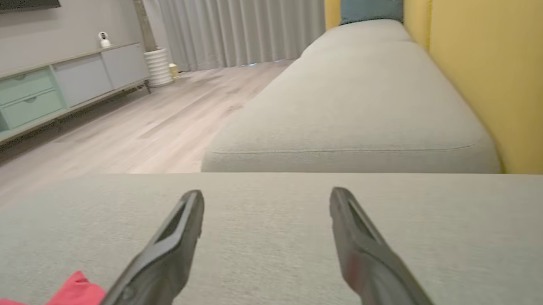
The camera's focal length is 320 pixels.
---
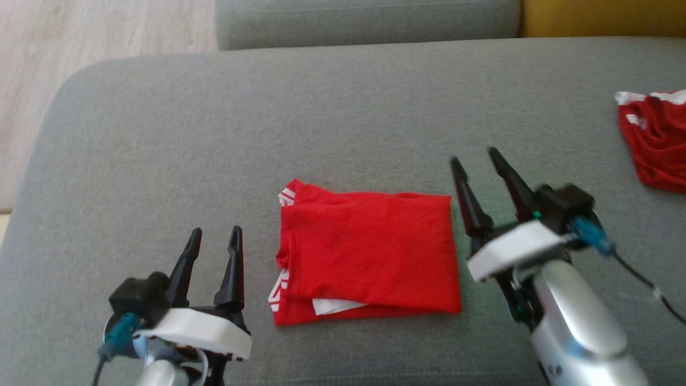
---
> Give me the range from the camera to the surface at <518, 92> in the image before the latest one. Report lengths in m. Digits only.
0.50
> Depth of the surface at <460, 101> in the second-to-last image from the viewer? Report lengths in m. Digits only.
0.68
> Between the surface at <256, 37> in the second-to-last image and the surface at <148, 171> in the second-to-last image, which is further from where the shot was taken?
surface at <256, 37> in the second-to-last image
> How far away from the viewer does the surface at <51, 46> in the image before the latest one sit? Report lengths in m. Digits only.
2.39
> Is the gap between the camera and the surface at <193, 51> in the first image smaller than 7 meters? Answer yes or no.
Yes.
